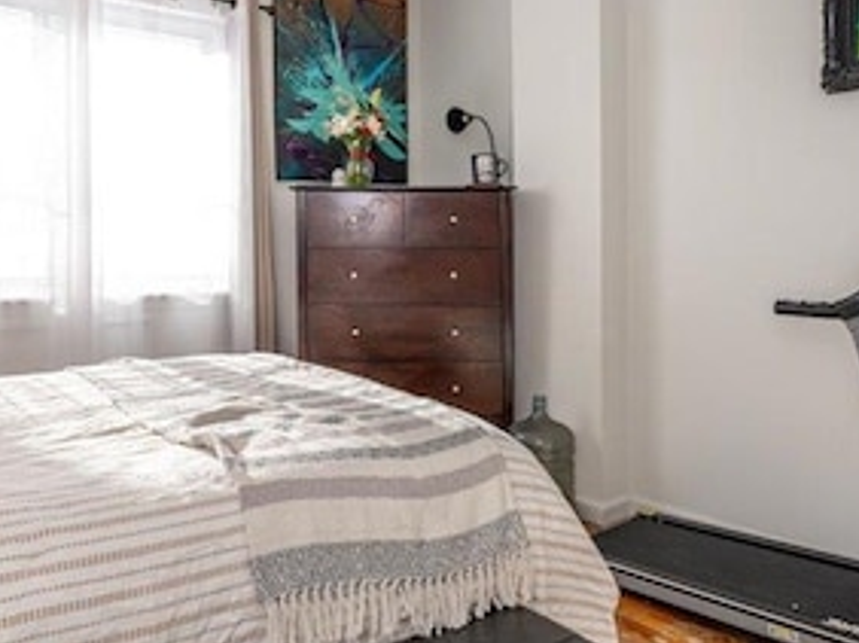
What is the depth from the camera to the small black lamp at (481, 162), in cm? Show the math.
Opposite edges: (460, 106), (496, 186)
Physical size across the view ≈ 41.1 cm
Apparent size = √((496 − 460)² + (186 − 106)²) = 88 px
Focal length ≈ 770 px
Distance from the camera = focal length × physical size / apparent size = 770 × 41.1 / 88 = 359.6 cm
